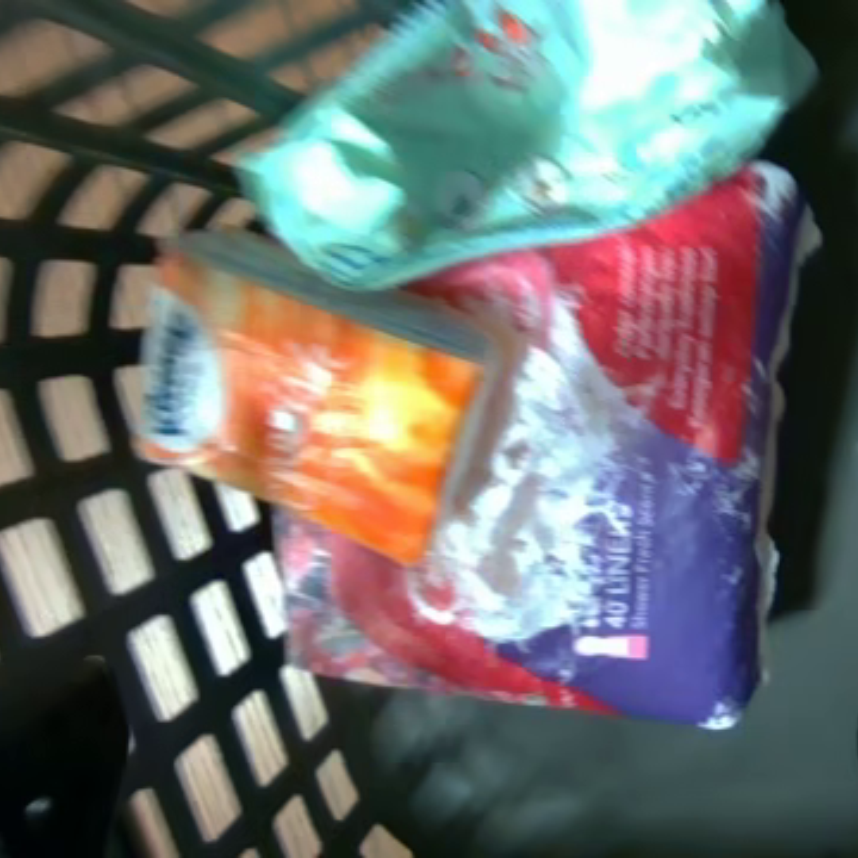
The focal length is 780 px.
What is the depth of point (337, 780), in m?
0.250
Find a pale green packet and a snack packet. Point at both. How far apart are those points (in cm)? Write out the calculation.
Pale green packet: pixel (539, 117), depth ≈ 15.9 cm
Snack packet: pixel (582, 604), depth ≈ 18.0 cm
Gap in the image plane ≈ 10.5 cm
Depth gap = 18.0 − 15.9 = 2.1 cm
Total distance = √(gap in the image plane² + depth gap²) = √(10.5² + 2.1²) = 10.7 cm
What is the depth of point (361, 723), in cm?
26.3
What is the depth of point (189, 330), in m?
0.162
